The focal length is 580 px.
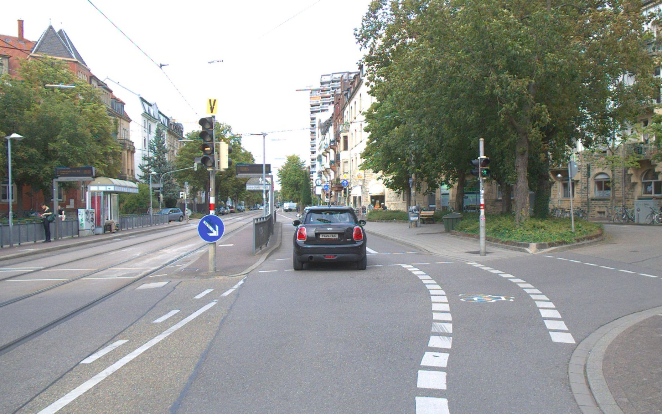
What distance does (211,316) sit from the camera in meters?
7.93

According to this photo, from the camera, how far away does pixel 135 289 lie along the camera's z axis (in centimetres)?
1099

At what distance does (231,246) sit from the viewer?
1948 centimetres

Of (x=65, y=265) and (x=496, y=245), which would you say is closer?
(x=65, y=265)

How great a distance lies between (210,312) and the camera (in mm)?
8217

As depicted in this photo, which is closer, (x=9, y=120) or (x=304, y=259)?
(x=304, y=259)

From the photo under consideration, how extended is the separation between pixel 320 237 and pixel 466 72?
9210 mm

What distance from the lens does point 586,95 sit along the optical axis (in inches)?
1041

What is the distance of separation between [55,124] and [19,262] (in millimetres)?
32700

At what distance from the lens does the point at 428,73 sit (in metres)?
21.7

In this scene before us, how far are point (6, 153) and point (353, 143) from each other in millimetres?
42437

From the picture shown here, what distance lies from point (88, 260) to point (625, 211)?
118ft

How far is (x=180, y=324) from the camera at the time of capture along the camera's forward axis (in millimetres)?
7507

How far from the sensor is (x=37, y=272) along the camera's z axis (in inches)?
572

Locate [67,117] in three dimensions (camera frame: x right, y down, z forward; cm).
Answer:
(-2082, -675, 4571)

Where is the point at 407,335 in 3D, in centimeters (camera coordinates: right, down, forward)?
(89, 143, 671)

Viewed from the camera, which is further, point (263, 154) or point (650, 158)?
point (650, 158)

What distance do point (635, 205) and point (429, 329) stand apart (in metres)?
37.7

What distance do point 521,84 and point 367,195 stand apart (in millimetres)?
47389

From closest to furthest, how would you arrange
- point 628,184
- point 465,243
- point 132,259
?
1. point 132,259
2. point 465,243
3. point 628,184

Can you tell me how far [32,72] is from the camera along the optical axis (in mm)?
54038

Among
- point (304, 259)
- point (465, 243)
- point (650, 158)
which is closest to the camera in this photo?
point (304, 259)

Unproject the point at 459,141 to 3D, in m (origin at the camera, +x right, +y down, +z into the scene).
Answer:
(5.64, -2.74, 25.17)
